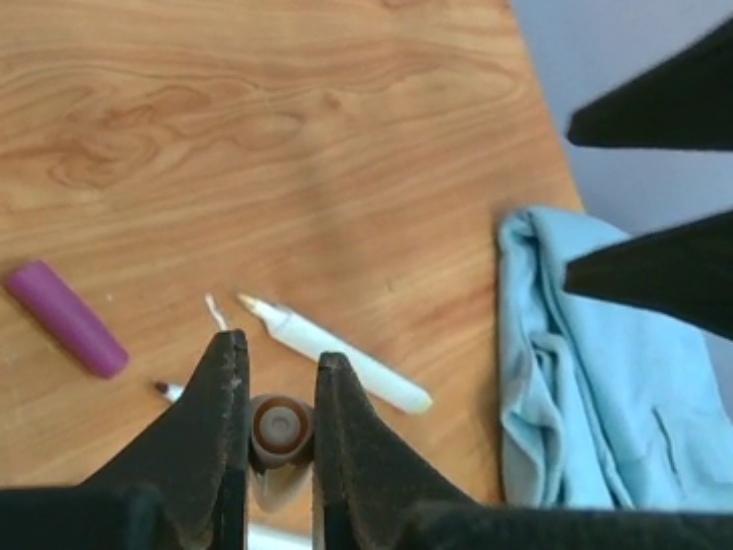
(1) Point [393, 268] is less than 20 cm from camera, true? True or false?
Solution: false
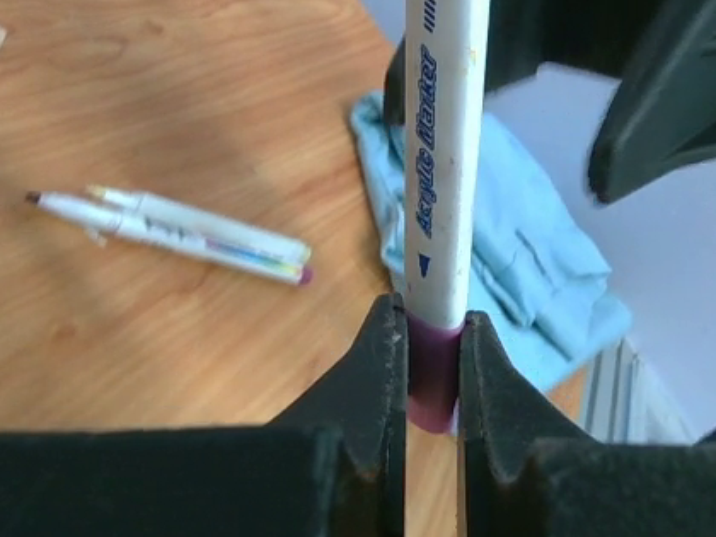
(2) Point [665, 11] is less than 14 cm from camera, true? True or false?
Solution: true
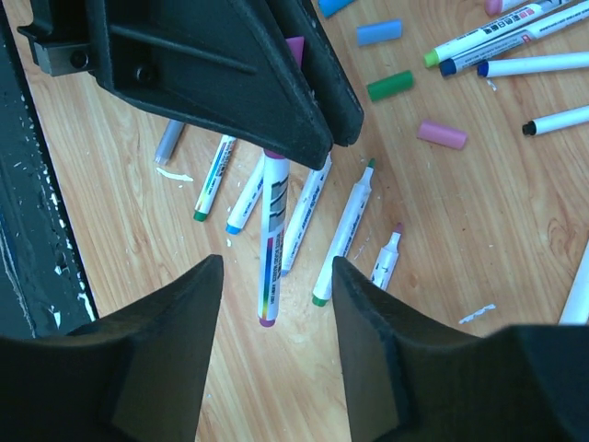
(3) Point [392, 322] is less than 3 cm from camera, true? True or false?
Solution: false
